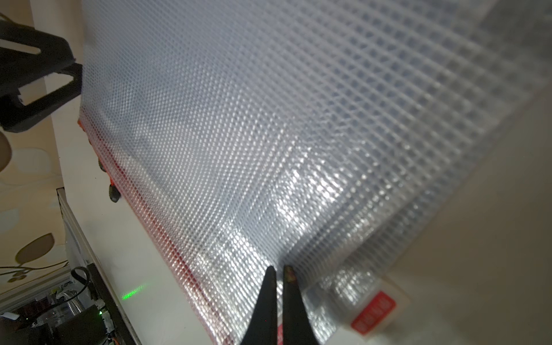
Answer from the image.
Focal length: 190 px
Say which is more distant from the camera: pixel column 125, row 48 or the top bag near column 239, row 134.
pixel column 125, row 48
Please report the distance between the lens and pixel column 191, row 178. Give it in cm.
11.0
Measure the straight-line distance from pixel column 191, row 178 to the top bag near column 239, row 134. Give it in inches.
1.8
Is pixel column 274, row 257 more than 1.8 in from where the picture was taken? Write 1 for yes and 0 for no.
1
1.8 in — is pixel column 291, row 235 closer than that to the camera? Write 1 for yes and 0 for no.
0
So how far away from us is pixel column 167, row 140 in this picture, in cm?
11.4
